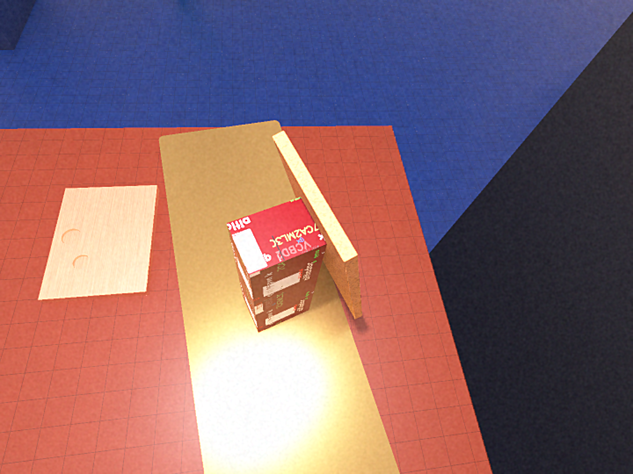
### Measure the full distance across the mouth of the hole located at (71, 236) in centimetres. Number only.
2.4

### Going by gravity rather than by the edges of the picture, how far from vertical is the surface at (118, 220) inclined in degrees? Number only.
90

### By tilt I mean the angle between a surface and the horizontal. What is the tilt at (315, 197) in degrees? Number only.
16

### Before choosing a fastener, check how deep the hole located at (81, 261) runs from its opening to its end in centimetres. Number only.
0.4

